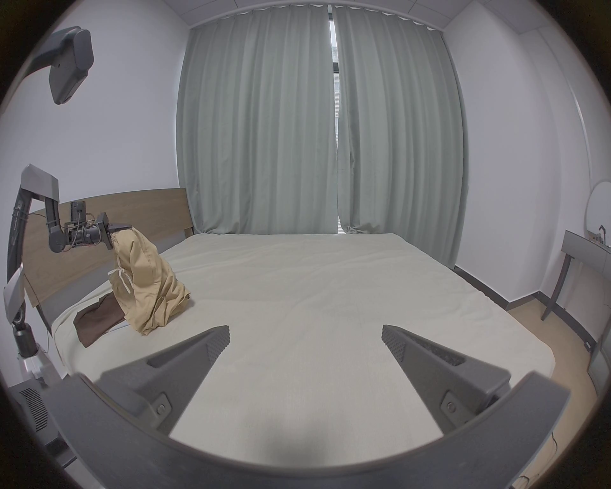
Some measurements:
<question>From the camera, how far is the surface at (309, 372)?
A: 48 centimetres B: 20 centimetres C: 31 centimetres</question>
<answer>C</answer>
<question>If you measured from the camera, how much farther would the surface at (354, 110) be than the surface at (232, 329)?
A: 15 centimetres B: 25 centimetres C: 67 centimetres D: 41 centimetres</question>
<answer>C</answer>
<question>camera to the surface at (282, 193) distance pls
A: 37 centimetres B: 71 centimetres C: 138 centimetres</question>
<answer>C</answer>
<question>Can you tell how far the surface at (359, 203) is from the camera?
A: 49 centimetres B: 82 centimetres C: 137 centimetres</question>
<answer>C</answer>
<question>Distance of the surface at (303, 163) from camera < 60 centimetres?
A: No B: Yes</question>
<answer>A</answer>
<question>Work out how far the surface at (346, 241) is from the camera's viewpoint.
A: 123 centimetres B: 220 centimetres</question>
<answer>A</answer>
